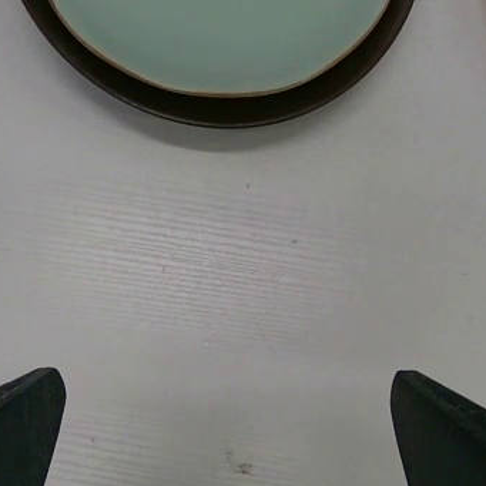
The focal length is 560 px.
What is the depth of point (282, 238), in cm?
31.4
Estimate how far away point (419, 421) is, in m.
0.127
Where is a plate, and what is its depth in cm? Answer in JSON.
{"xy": [211, 30], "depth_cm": 29.4}
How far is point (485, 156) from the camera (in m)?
0.326
